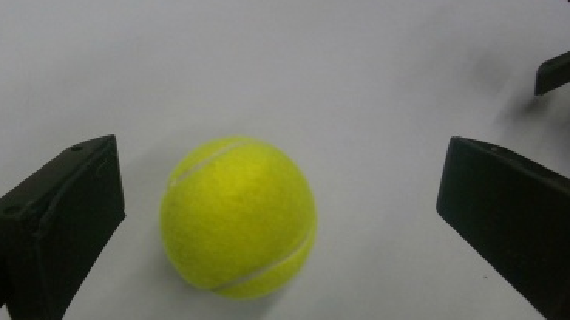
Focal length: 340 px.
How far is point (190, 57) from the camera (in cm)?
22.3
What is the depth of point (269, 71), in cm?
23.2
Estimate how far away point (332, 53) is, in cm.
25.4
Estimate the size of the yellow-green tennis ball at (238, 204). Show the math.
True span: about 6.1 cm
Edges: (238, 138), (238, 297)
Span in the image = 297 - 138 = 159 px
